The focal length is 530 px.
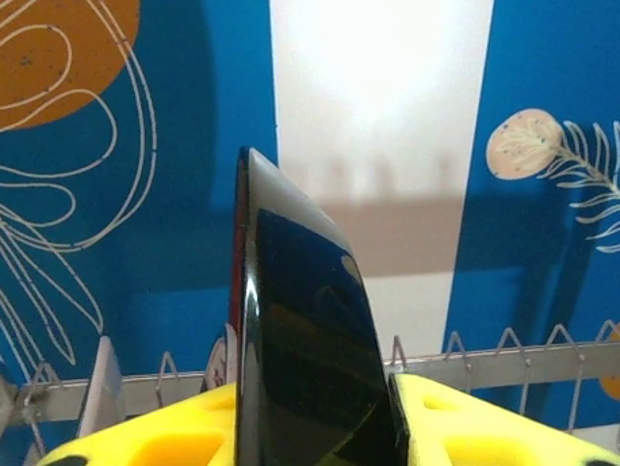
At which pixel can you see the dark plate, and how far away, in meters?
(299, 293), 0.078 meters

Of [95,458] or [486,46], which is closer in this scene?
[95,458]

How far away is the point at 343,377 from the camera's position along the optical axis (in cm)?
7.7

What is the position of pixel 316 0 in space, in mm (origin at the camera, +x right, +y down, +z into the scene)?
(3, -123, 277)

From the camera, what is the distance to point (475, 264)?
0.389 meters

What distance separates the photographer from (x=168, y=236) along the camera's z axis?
0.350 metres

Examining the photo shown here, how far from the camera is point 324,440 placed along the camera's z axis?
7.1 centimetres

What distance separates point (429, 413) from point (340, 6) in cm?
25.1

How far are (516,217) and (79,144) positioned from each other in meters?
0.287

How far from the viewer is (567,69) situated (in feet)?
1.017

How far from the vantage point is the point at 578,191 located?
360 millimetres

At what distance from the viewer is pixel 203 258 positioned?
0.362 metres

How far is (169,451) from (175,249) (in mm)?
292

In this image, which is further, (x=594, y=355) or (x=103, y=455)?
(x=594, y=355)

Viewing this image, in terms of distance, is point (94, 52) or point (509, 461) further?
point (94, 52)

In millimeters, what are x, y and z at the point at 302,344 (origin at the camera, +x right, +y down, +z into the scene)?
(-1, 15, 75)

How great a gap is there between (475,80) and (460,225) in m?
0.104

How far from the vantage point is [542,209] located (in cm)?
36.6
